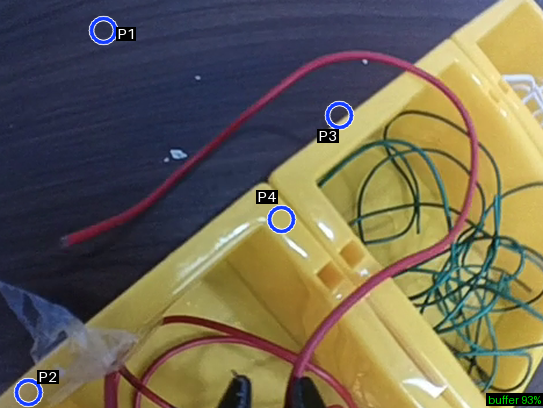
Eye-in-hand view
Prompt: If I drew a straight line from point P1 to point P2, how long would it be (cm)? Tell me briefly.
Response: About 19.6 centimeters, straight-line.

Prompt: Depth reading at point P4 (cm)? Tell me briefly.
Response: Somewhere near 11.6 centimeters.

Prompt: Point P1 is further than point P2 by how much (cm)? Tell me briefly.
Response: Point P1 is farther by 11.7 centimeters.

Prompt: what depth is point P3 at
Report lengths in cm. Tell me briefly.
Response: 22.5 centimeters or so.

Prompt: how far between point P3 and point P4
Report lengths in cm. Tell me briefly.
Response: Roughly 12.8 centimeters.

